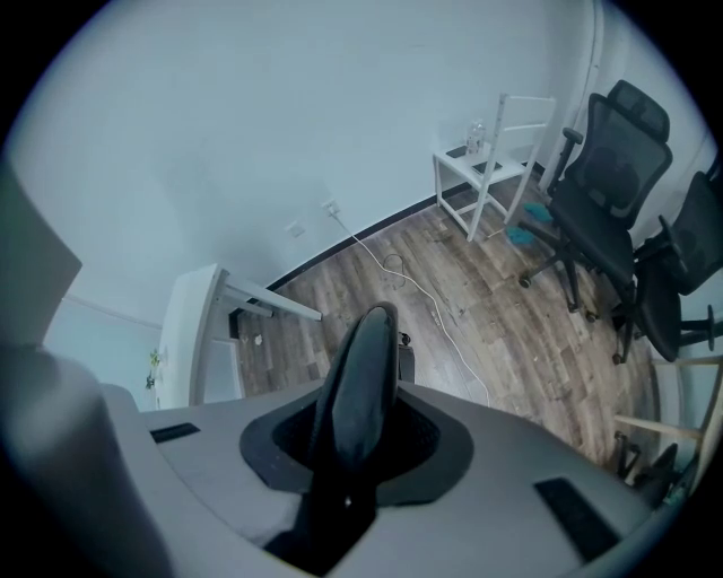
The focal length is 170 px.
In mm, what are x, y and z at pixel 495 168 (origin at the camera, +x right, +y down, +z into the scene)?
(665, -618, 609)

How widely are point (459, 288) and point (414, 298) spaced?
0.274 metres

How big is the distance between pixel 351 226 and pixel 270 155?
2.120 feet

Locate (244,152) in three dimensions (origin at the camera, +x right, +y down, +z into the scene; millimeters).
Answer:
(-502, -594, 517)

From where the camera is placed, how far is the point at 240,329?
1.390 metres

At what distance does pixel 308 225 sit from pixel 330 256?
34.2 cm

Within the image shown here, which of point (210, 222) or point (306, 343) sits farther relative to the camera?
point (306, 343)

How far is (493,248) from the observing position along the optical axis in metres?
0.909

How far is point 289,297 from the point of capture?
129.7 cm

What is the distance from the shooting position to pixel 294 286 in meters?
1.318

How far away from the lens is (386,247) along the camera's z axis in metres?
1.154

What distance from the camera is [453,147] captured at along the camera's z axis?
2.443 ft

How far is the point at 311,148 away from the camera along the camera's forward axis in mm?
618

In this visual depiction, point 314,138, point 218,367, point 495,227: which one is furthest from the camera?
point 218,367

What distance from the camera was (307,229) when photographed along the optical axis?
1.009m

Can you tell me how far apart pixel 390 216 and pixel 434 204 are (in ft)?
1.194

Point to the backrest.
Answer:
(616,158)

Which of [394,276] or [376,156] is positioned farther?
[394,276]
